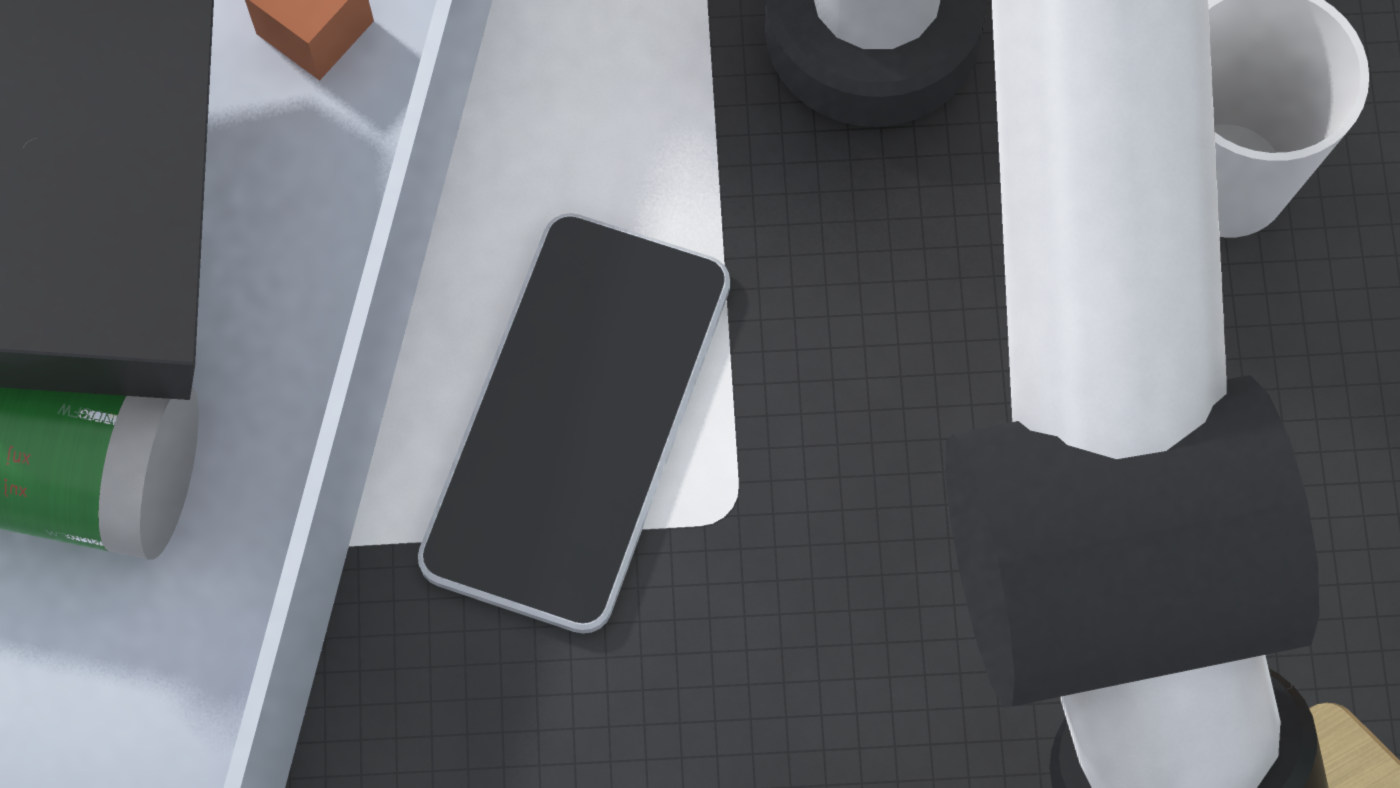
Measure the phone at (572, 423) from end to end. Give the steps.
Actual size ~ 15.2 cm
Endpoints: (505, 608), (641, 235)
Apparent size = sqrt((641 - 505)**2 + (608 - 235)**2) = 397 px
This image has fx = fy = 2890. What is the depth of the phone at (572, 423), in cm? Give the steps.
Distance = focal length * actual size / apparent size = 2890 * 15.2 / 397 = 110.6 cm
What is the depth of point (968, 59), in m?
1.096
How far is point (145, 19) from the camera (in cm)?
103.8
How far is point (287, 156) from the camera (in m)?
1.107
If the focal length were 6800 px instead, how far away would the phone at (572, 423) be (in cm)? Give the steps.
Distance = focal length * actual size / apparent size = 6800 * 15.2 / 397 = 260.4 cm
